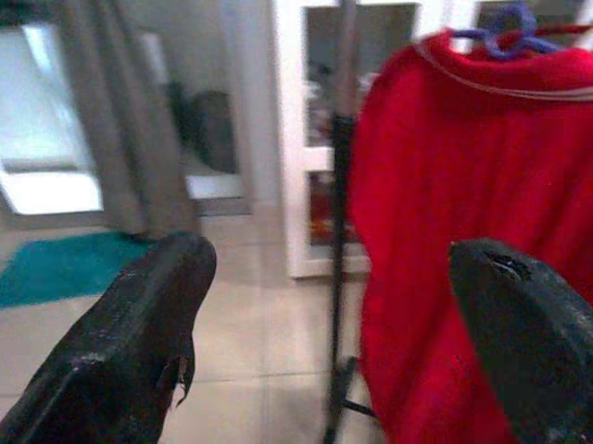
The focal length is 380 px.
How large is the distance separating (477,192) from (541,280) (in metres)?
0.315

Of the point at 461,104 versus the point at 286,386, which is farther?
the point at 286,386

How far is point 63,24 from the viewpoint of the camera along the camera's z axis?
89.9cm

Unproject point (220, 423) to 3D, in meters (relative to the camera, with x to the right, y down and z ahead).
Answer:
(-0.190, 0.456, 0.867)

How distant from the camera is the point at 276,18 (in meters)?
0.767

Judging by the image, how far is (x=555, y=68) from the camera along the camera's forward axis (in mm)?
282

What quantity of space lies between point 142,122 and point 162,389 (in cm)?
112.4

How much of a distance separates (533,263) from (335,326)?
554mm

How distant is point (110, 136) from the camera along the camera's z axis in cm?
107.0

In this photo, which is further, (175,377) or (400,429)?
(400,429)

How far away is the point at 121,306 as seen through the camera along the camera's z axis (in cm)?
6.6

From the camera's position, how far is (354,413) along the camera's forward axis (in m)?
0.871

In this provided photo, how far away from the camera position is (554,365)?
6.4cm

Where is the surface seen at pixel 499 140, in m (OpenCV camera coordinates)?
(0.172, -0.074, 0.333)

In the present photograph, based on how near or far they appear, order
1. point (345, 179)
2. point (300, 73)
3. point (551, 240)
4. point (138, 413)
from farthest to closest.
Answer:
1. point (300, 73)
2. point (345, 179)
3. point (551, 240)
4. point (138, 413)

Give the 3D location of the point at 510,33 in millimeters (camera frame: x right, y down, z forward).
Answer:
(174, -161, 319)

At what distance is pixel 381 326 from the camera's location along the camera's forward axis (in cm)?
58.2

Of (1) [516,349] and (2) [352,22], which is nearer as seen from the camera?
(1) [516,349]

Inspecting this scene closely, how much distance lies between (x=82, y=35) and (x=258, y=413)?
1.001 metres

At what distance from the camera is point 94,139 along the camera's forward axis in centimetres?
106.8

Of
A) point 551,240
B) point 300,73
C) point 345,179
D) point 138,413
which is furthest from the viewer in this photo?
point 300,73

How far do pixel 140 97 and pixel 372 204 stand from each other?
2.689 ft

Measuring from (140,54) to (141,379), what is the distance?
1.098 meters
